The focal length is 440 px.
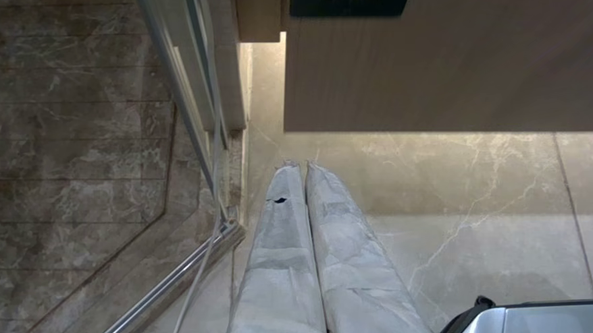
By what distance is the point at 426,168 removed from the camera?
2.341 ft

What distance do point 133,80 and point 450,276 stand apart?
0.597 meters

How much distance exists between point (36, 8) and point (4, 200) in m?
0.379

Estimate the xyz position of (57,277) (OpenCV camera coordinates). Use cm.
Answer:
(-34.3, 15.8, 59.1)

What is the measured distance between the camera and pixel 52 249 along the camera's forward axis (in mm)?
607

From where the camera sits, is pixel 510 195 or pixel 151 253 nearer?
pixel 151 253

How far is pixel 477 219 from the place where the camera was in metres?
0.678

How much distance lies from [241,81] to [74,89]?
326 mm

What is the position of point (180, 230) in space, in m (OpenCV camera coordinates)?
(-0.173, 0.096, 0.635)

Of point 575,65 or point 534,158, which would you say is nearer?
point 575,65

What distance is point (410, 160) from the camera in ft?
2.358

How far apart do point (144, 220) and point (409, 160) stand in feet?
1.390

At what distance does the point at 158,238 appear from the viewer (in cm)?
62.8

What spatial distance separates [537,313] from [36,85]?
31.15 inches

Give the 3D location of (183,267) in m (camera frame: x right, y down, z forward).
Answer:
(-0.161, 0.143, 0.602)

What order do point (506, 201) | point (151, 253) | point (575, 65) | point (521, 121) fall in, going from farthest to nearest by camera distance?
point (506, 201)
point (151, 253)
point (521, 121)
point (575, 65)

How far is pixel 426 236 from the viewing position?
667mm

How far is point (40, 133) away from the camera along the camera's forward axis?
0.688 m

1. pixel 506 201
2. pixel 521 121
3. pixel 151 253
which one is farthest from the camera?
pixel 506 201

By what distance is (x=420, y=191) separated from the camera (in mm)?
696

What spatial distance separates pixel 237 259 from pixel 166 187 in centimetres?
15.7

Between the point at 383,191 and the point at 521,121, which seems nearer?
the point at 521,121

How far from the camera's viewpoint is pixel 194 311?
60.5cm
